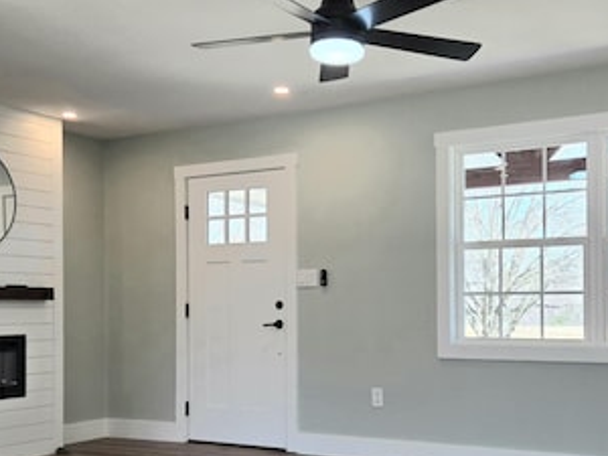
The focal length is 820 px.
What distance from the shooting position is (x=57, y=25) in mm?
4409

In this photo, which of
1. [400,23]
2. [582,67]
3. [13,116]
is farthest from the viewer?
[13,116]

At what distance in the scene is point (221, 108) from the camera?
6.14 metres

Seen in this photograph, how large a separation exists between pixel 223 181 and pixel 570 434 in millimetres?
3268

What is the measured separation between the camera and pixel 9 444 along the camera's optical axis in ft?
19.2

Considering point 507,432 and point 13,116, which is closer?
point 507,432

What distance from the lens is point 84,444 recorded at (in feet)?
21.5

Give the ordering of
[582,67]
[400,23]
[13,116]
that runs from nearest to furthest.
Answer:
[400,23] → [582,67] → [13,116]

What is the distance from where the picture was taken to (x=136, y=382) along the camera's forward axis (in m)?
6.90

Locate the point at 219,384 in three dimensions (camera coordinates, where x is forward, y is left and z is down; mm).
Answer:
(6467, 668, 1248)

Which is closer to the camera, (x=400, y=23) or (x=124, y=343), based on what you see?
(x=400, y=23)

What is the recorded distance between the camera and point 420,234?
18.5 ft

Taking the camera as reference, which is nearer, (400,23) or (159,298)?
(400,23)

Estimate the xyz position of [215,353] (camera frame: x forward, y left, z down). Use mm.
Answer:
(6506, 701, 1009)

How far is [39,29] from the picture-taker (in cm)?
447

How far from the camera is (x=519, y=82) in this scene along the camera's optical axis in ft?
17.7

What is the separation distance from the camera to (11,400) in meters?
5.90

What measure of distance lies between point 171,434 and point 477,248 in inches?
117

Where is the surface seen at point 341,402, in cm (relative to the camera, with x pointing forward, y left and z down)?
(587, -27, 127)

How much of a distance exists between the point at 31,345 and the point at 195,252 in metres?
1.45

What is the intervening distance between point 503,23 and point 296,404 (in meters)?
3.13

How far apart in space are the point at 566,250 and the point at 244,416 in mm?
2776

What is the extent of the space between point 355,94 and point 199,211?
172 centimetres
